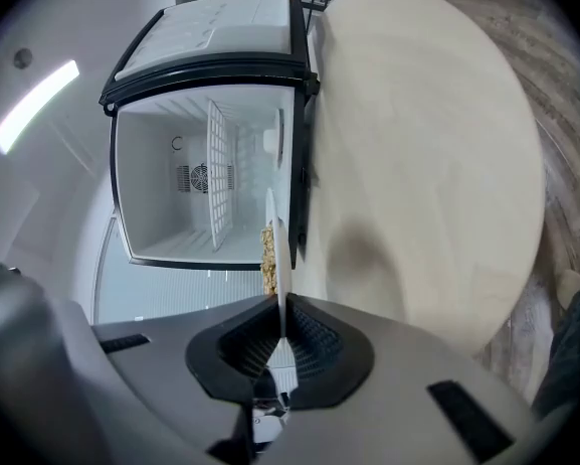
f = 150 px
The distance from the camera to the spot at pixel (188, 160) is 42 centimetres.
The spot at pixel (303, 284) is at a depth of 42 centimetres.
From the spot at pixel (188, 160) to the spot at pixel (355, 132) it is 51 centimetres.
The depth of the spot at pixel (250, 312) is 8 centimetres.
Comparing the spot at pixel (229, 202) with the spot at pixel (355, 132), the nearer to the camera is the spot at pixel (355, 132).
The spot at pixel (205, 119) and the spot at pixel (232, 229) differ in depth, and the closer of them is the spot at pixel (205, 119).
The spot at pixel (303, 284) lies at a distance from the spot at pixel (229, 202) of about 35 centimetres.
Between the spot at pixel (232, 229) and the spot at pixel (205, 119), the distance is 36 centimetres.
